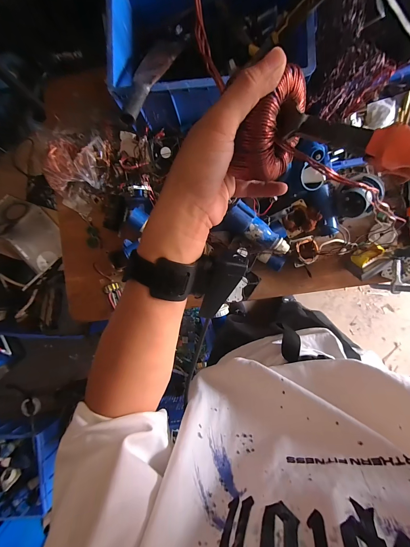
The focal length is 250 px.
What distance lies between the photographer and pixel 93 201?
0.776 m

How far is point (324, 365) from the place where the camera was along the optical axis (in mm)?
368

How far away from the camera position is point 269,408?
12.37 inches

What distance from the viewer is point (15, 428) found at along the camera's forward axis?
4.585 ft

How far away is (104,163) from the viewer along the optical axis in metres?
0.745

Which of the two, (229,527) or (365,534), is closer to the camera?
(365,534)

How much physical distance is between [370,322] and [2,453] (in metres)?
2.049

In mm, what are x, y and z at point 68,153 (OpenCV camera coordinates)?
(-398, -348, 730)

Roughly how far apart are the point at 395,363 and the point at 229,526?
1569 millimetres

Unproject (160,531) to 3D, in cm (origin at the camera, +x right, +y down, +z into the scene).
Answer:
(-3.2, 18.8, 18.4)

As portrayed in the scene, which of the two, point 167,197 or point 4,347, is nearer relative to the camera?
point 167,197

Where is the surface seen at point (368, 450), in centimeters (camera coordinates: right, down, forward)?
(15.5, 16.7, 23.6)

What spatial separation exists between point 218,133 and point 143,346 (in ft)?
0.604

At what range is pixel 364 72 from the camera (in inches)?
23.36

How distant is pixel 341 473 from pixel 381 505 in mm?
34

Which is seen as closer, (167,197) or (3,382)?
(167,197)

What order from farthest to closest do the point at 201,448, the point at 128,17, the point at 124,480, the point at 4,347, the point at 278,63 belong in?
the point at 4,347, the point at 128,17, the point at 201,448, the point at 124,480, the point at 278,63

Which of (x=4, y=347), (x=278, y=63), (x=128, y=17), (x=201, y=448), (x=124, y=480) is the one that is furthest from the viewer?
(x=4, y=347)

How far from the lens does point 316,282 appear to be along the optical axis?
735 mm

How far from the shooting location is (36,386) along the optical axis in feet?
4.863

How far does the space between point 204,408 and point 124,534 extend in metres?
0.152

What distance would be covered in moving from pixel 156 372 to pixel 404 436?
265mm

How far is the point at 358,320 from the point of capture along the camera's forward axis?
1.372 metres
